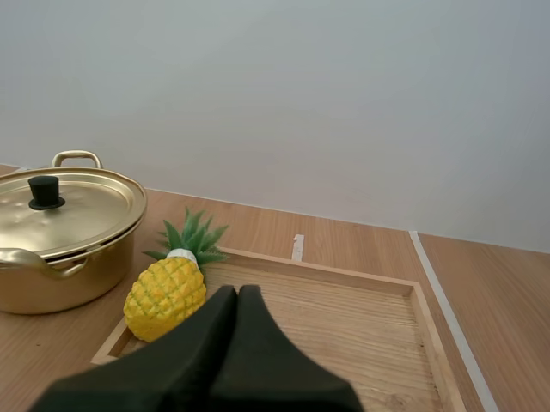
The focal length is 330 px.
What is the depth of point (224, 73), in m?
0.422
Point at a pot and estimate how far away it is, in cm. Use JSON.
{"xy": [70, 219], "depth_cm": 28.8}
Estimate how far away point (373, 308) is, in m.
0.328
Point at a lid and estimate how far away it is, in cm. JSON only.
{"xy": [50, 222], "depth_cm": 28.0}
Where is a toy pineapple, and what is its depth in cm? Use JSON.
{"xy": [167, 293], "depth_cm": 23.9}
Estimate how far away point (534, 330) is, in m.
0.338
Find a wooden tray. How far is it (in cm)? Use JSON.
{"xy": [365, 326], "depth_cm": 30.7}
